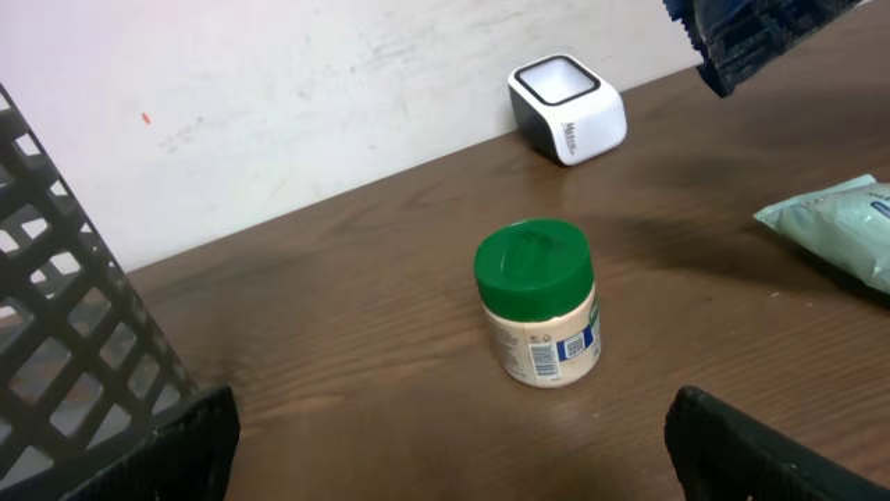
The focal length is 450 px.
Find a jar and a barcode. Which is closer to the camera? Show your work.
Jar: at (536, 284), depth ≈ 23.6 cm
Barcode: at (545, 362), depth ≈ 26.2 cm
Depths: 23.6 < 26.2
Closer: jar
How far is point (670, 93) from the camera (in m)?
0.58
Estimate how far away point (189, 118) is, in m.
0.52
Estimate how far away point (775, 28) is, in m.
0.18
